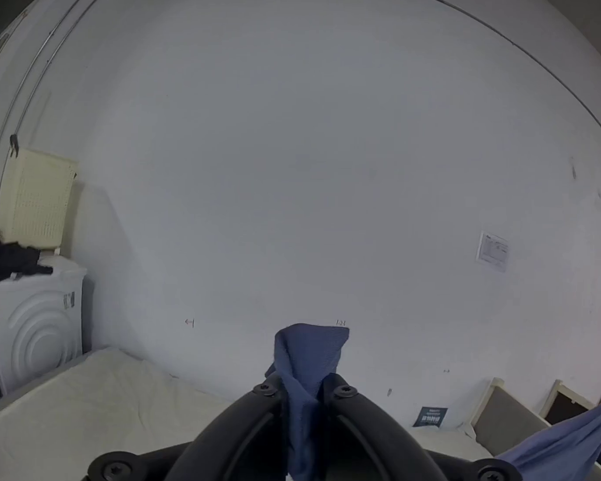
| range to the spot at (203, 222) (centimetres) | 101.6 |
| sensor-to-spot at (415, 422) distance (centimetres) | 95.3 |
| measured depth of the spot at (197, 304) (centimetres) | 100.5 |
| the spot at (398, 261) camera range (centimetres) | 98.9 |
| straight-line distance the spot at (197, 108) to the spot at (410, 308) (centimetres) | 133.5 |
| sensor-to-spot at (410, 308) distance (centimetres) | 98.2 |
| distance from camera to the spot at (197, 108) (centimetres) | 103.1 |
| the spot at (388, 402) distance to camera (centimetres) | 96.6 |
